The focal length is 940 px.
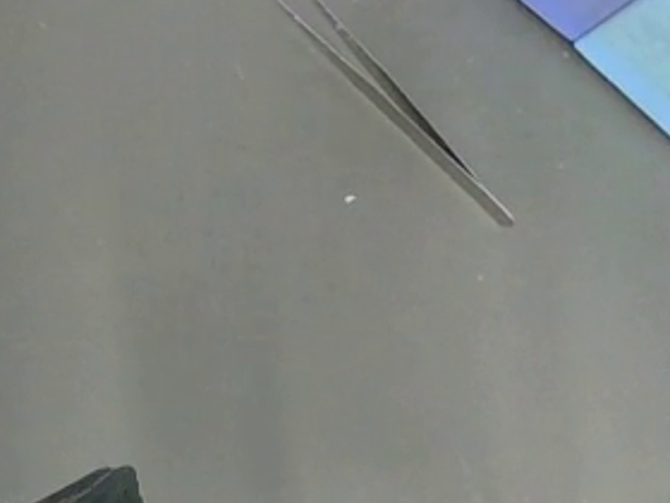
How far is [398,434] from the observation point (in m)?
0.34

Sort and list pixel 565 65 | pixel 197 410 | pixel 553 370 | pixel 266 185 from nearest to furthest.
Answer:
pixel 197 410
pixel 266 185
pixel 553 370
pixel 565 65

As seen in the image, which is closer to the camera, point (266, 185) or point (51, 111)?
point (51, 111)

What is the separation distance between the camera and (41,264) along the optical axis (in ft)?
1.01

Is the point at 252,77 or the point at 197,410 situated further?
the point at 252,77

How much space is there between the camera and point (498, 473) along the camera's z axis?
350mm

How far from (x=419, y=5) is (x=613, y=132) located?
0.10 metres

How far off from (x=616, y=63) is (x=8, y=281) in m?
0.25

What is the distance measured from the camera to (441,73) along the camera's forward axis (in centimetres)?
37.8

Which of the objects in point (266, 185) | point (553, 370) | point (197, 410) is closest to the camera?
point (197, 410)

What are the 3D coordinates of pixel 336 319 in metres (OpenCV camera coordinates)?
(0.001, 0.025, 0.340)

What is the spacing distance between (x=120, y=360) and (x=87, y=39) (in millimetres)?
108

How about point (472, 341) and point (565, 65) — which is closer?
point (472, 341)

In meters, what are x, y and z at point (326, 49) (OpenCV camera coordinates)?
(-0.003, -0.075, 0.362)

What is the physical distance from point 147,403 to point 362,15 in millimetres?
169

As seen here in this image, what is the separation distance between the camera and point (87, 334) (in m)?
0.31

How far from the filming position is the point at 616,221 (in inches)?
15.56

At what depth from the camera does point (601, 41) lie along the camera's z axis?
387 millimetres

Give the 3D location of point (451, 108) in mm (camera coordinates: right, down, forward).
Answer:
(46, -56, 377)

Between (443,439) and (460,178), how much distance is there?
10.3 cm

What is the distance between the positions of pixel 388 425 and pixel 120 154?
0.434 feet

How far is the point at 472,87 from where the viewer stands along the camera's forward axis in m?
0.38

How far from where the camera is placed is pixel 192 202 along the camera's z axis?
1.083 ft
